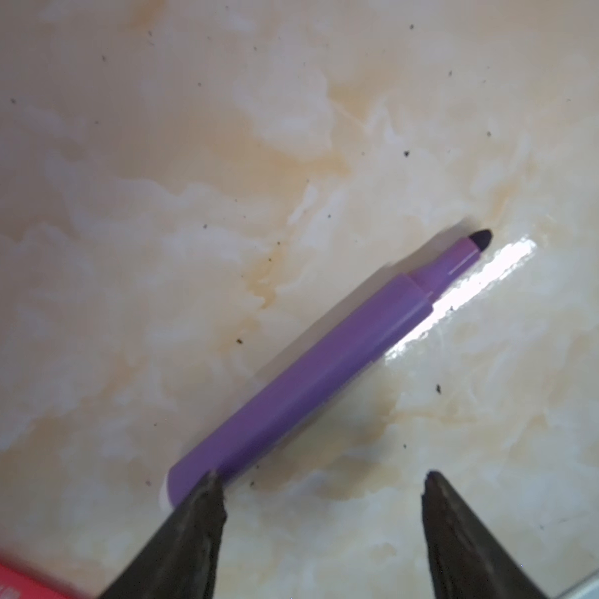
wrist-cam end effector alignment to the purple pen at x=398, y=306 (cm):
right: 2; up: 4
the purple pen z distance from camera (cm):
10
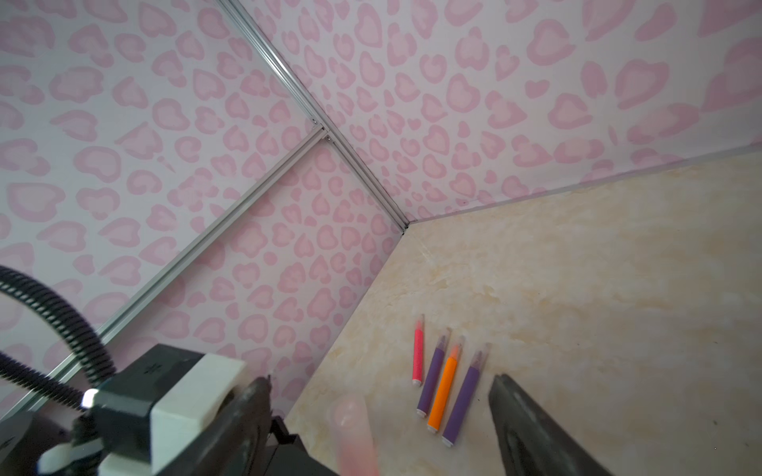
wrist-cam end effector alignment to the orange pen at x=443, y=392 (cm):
right: 10; down: 27
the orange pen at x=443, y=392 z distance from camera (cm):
39
